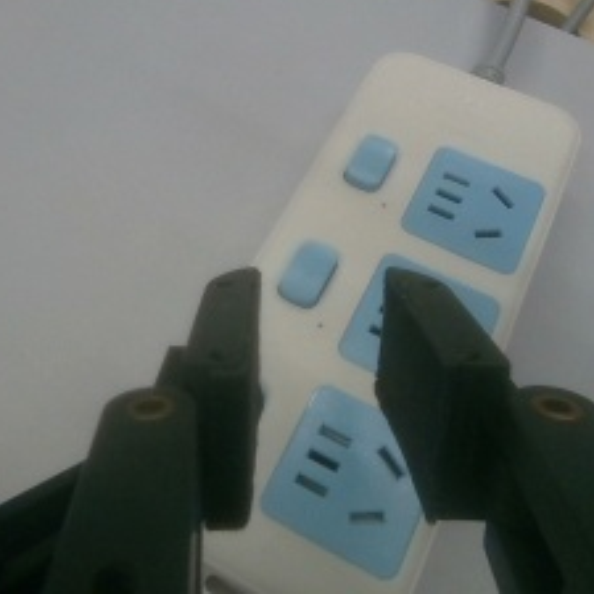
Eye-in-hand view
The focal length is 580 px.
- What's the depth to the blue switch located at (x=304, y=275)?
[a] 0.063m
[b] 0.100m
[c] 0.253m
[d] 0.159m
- d
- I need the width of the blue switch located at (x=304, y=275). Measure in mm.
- 12mm
